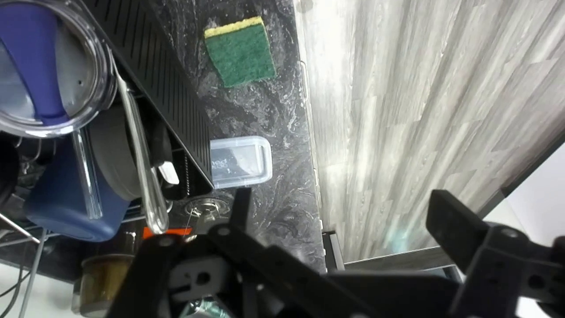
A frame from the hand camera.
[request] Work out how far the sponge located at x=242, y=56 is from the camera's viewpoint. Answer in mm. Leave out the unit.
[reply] 394
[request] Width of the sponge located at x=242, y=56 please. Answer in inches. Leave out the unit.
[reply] 2.9
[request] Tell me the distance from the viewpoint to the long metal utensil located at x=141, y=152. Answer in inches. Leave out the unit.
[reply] 9.0
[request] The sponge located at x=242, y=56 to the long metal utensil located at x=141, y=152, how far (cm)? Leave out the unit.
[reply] 21.0
